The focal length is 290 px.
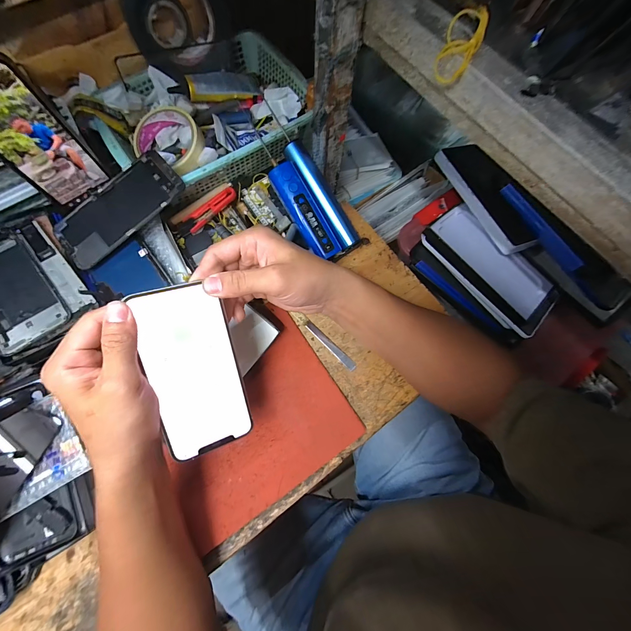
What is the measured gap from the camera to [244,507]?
315 millimetres

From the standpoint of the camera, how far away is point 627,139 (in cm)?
18.6

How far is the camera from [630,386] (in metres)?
0.422

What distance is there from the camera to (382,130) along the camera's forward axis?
666 millimetres

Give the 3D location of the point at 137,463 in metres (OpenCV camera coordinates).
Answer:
(-0.140, 0.116, 0.225)

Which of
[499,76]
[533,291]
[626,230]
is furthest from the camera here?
[533,291]

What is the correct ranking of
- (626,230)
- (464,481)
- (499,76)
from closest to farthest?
1. (626,230)
2. (499,76)
3. (464,481)

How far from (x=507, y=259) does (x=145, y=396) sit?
1.449 ft

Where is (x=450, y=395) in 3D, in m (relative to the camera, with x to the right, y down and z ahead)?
(0.143, 0.085, 0.305)

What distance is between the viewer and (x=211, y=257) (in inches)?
10.05

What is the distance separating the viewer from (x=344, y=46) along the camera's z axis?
25.0 centimetres

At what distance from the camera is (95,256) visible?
0.334m

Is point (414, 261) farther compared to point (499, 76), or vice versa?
point (414, 261)

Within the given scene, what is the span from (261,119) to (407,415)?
1.639 feet

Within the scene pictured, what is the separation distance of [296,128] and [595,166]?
325mm

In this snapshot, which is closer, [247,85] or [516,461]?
[516,461]

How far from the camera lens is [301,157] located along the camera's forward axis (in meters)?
0.371

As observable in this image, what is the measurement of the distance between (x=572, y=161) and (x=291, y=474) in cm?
36.7

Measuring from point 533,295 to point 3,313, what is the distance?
606 millimetres

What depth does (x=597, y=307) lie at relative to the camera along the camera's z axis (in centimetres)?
36.1

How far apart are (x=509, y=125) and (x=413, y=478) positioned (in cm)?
42.9

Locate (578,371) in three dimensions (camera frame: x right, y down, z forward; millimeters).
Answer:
(377, 81, 413)

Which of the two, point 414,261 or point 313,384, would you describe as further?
point 414,261
